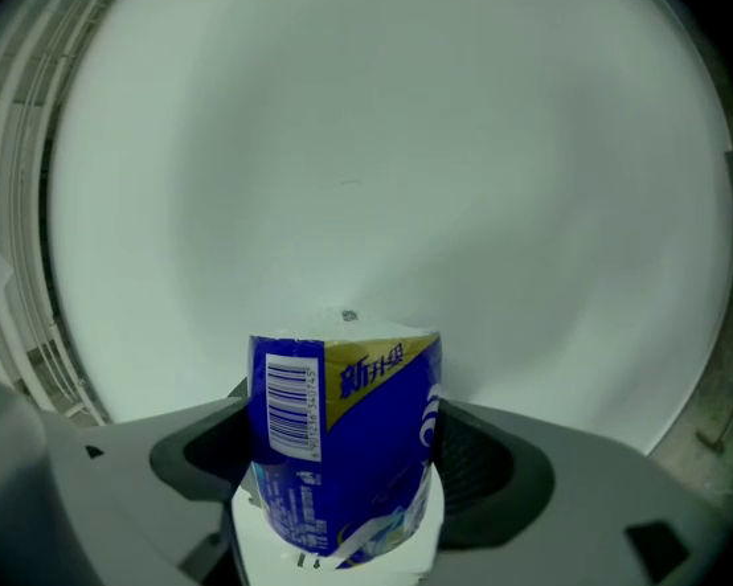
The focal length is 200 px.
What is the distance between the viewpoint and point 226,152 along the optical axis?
13.1cm

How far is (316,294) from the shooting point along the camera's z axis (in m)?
0.157

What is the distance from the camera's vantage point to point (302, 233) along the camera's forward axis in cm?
14.5

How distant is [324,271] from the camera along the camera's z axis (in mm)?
151

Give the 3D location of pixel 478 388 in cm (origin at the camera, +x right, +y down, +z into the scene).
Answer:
(10.5, 8.6, 16.4)

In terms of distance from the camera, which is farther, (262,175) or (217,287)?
(217,287)

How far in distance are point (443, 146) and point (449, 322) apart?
0.128 meters

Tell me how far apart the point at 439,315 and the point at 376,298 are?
5.1 cm

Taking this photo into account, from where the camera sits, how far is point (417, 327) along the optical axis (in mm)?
155

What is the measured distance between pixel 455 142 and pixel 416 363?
146mm

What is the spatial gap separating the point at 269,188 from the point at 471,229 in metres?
0.155

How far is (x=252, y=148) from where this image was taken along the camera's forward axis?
129mm

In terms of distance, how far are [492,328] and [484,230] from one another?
7.6 centimetres

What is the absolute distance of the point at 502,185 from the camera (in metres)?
0.121

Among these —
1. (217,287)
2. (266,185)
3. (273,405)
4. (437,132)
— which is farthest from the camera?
(217,287)

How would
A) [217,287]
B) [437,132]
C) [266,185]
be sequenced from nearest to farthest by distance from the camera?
[437,132] → [266,185] → [217,287]

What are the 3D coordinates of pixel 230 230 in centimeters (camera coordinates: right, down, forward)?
(-11.8, -5.6, 14.9)

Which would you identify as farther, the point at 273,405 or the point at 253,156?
the point at 253,156

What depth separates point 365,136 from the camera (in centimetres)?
12.2

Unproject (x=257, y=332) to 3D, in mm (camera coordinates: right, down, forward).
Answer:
(-105, 38, 173)

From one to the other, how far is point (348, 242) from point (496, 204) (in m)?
0.110

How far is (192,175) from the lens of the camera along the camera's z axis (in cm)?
13.8

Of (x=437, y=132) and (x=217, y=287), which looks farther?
(x=217, y=287)
